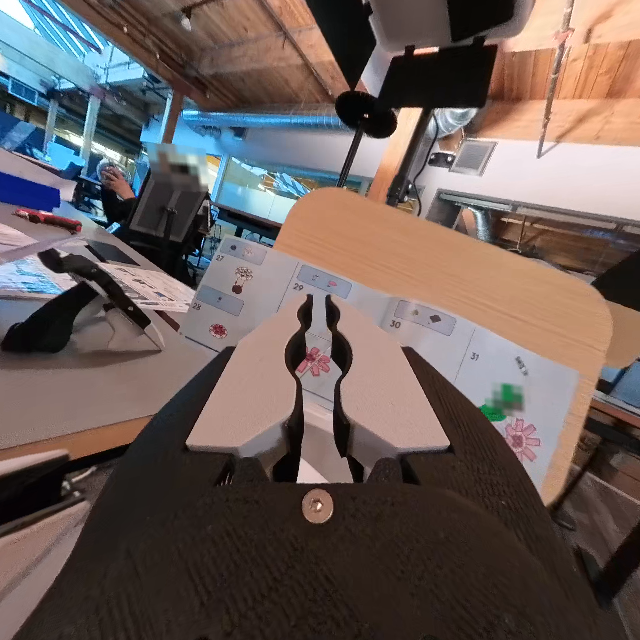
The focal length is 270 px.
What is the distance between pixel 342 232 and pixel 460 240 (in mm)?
120

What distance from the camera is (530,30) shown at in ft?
6.50

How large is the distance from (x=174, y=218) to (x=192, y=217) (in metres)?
0.08

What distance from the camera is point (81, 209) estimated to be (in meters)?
4.07

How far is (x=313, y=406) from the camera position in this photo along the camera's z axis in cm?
24.8

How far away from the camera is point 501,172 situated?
3.14 meters

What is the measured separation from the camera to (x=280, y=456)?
0.08 meters

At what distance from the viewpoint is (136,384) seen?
329 mm

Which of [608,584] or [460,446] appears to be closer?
[460,446]

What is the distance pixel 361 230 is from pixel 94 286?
1.089 feet

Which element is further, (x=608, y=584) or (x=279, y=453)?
(x=608, y=584)

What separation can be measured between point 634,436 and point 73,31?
7.95 meters

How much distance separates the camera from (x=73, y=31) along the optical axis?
14.072ft

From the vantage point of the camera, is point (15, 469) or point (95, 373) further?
point (95, 373)

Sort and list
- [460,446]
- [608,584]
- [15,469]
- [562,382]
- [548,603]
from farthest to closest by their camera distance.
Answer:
[608,584]
[562,382]
[15,469]
[460,446]
[548,603]

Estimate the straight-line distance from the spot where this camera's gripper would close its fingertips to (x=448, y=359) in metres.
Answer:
0.15

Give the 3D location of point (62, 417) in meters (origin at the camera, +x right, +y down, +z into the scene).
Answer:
(-0.237, 0.090, 0.248)

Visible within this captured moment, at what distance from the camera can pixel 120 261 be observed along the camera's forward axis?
0.80m

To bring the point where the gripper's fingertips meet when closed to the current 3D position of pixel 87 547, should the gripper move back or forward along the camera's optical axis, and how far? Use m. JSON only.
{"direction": "back", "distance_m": 0.105}

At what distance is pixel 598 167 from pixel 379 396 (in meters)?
4.13

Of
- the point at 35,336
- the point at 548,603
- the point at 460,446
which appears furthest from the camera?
the point at 35,336

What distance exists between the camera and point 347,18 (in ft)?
1.23

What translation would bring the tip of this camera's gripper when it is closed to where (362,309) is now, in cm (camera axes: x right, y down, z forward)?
(4.2, 0.3, 11.3)

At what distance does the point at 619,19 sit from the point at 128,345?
3269 millimetres

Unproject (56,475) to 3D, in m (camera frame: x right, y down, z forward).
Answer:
(-0.173, 0.102, 0.177)

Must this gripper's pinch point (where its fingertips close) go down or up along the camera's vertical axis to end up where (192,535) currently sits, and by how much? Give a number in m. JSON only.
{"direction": "down", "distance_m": 0.051}

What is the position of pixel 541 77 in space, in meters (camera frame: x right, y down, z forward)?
(2.189, -2.399, 2.653)
